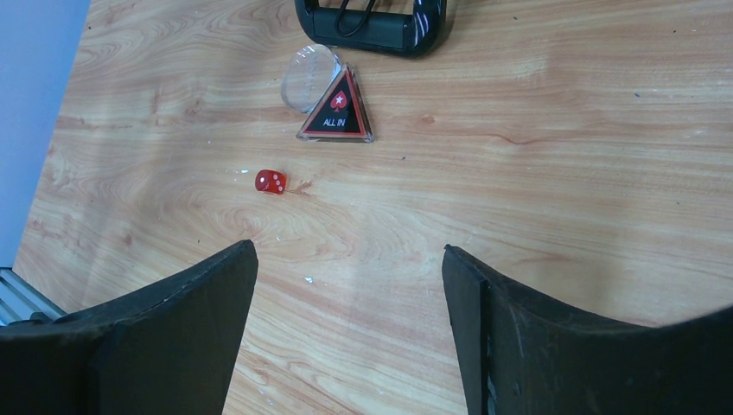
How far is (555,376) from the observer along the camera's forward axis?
2.38 inches

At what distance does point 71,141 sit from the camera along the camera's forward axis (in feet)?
1.883

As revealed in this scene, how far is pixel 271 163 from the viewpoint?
31.8cm

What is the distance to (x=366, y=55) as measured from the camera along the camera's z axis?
0.283 m

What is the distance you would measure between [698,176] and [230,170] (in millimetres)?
330

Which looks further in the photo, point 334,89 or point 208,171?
point 208,171

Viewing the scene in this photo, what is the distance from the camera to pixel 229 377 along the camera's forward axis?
121 mm

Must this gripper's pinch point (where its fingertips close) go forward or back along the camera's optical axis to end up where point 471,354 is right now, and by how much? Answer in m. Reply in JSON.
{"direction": "back", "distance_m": 0.042}

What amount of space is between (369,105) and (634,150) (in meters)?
0.165

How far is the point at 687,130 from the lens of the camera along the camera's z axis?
0.170 m

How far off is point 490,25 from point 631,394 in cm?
23.6

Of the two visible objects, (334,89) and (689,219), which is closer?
(689,219)

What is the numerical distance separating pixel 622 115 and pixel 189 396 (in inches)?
8.63

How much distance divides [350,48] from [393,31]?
55mm

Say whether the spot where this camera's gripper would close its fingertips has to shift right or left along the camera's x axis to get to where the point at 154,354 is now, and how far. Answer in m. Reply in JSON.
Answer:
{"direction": "left", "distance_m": 0.038}

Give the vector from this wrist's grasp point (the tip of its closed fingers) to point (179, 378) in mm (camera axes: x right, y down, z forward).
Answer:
(-38, 23, -61)

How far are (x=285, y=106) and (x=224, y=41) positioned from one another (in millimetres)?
141

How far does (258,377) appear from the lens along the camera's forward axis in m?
0.281

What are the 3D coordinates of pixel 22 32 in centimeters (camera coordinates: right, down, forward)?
(-55.5, -28.2, 60.1)

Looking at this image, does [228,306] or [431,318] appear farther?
[431,318]

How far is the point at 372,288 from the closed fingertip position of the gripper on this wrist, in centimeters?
10.2

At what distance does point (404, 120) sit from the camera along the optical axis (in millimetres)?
255

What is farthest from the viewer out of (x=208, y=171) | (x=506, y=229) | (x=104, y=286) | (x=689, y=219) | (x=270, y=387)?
(x=104, y=286)

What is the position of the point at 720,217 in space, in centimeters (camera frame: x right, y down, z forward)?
(15.5, 0.5, 15.9)

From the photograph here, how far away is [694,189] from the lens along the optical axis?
165mm

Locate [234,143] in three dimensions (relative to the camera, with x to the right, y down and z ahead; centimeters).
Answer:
(-12.1, -5.9, 35.1)

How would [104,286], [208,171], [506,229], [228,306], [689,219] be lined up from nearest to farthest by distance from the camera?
[228,306], [689,219], [506,229], [208,171], [104,286]
